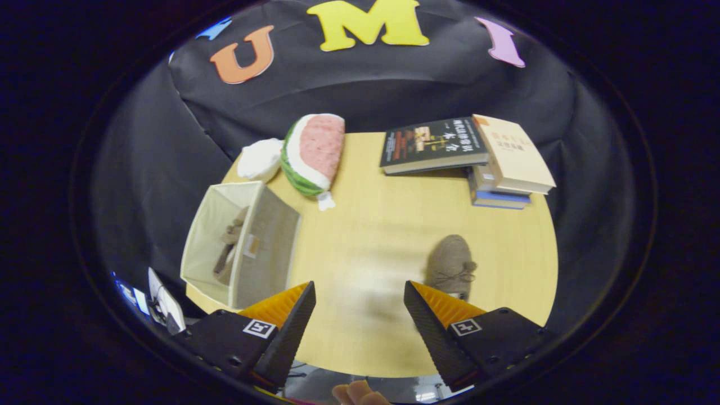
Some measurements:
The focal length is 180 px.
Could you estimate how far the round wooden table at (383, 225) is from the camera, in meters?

Depth: 0.388 m.

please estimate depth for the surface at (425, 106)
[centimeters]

Close to 54.1 cm.

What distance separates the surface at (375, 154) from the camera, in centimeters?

Its depth is about 51.8 cm.

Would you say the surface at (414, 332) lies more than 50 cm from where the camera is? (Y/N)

N

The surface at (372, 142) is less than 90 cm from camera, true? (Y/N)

Y

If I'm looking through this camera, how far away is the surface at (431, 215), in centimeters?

38.0 cm from the camera.

